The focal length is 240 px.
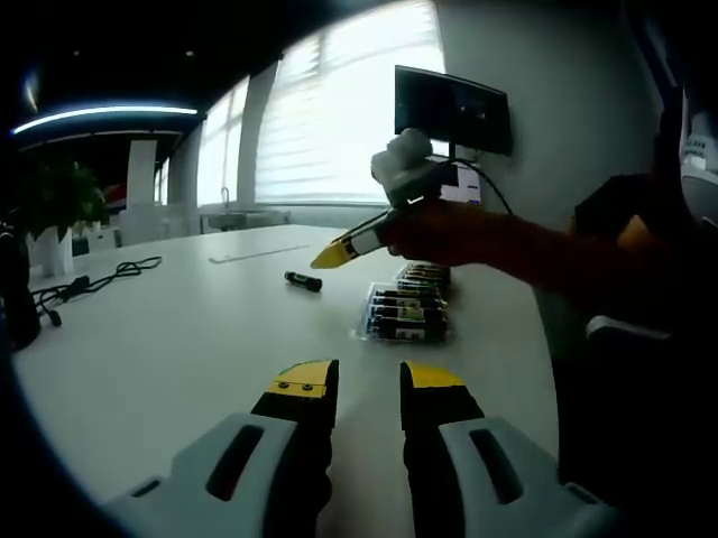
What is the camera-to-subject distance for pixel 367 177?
1.62 m

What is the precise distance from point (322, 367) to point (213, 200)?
3.68 meters

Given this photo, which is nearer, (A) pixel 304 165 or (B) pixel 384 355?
(B) pixel 384 355

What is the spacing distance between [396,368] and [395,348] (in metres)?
0.03

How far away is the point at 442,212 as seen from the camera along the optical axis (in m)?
0.24

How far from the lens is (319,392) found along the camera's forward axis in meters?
0.08

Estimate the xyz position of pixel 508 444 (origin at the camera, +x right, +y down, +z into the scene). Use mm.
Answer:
(42, 51, 46)

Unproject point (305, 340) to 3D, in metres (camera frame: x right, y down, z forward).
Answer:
(-0.061, 0.071, 0.231)

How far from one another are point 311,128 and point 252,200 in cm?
104.9

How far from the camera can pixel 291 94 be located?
178.1 cm

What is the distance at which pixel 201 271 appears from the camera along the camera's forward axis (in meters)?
0.46

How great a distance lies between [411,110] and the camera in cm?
100.9

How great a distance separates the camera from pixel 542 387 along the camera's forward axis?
0.14 meters

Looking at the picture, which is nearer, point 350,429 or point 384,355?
point 350,429

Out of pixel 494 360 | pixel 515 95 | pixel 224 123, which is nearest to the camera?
pixel 494 360

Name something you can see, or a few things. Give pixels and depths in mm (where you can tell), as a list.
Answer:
- white table (168, 348): 179 mm
- dark screen (452, 109): 975 mm
- clear box (406, 303)

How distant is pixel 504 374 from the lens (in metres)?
0.16

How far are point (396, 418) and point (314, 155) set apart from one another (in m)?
2.03
